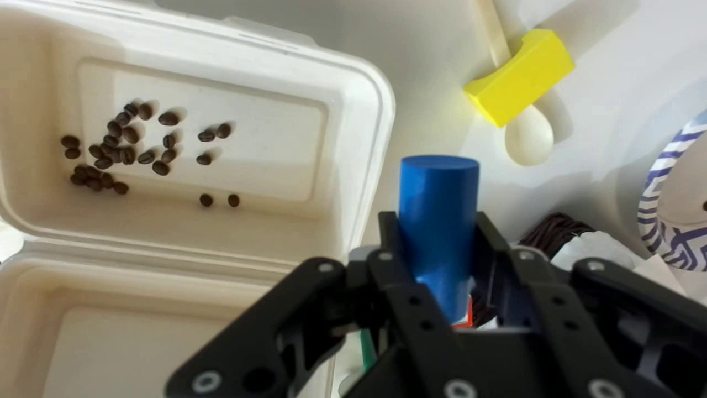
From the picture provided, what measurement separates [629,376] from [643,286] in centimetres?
4.9

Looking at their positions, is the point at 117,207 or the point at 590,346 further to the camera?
the point at 117,207

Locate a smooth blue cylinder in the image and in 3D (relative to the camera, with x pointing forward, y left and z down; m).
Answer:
[438, 204], at (0.143, -0.029, 0.002)

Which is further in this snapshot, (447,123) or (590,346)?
(447,123)

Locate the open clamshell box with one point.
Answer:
[353,165]

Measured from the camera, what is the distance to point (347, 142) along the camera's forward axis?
290 millimetres

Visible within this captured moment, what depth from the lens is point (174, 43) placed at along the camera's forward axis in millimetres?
250

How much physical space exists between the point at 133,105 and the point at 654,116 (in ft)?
1.237

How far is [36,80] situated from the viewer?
0.828 feet

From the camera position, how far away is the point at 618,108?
11.90 inches

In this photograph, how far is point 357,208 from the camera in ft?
0.899

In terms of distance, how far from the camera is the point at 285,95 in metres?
0.278

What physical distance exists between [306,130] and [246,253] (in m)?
0.097

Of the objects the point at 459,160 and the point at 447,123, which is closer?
the point at 459,160

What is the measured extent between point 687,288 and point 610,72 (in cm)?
23.7

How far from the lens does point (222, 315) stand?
309 millimetres

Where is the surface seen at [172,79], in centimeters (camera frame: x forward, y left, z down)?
(26.8, 12.1, -8.0)

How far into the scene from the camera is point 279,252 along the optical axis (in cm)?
29.2

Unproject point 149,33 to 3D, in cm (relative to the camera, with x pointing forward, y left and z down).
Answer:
(24.1, 12.3, -9.9)
